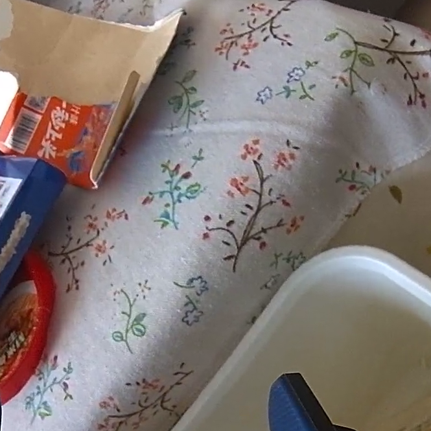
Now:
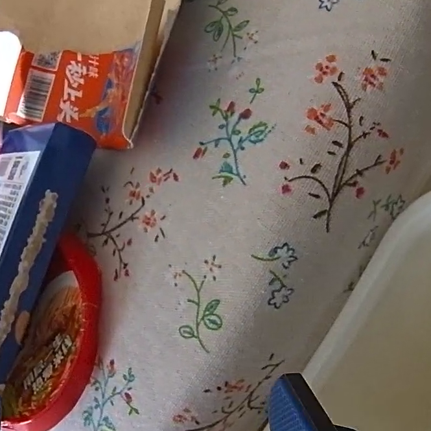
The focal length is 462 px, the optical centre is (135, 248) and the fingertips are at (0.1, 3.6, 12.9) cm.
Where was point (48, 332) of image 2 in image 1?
[5, 329]
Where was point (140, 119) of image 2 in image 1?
[105, 167]
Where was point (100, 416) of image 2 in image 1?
[40, 401]
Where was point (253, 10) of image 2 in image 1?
[207, 92]
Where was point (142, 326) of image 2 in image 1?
[83, 330]
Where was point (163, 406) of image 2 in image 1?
[92, 393]
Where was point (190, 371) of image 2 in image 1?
[117, 367]
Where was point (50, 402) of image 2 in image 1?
[0, 386]
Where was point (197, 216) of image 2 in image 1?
[138, 248]
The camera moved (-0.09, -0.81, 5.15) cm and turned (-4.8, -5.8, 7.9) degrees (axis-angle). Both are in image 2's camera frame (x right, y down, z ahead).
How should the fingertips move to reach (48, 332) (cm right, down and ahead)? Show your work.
Same point in image 1: (5, 329)
Lens distortion: too large to triangulate
Depth ~ 23.3 cm
Right of the camera = (x - centre x) * depth / focal length = (48 - 135) * 23.3 / 462 = -4.4 cm
Down from the camera = (y - centre y) * depth / focal length = (332 - 248) * 23.3 / 462 = 4.2 cm
From the fingertips = (right, down, depth) - fingertips = (-4.4, 4.2, 23.3) - (0.1, 3.6, 12.9) = (-4.5, 0.6, 10.4) cm
Between the fingers? no
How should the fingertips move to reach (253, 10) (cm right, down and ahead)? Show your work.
Same point in image 1: (207, 92)
Lens distortion: too large to triangulate
Depth ~ 17.2 cm
Right of the camera ~ 4.9 cm
Down from the camera ~ -10.0 cm
From the fingertips = (right, down, depth) - fingertips = (4.9, -10.0, 17.2) - (0.1, 3.6, 12.9) = (4.8, -13.6, 4.3) cm
Between the fingers? no
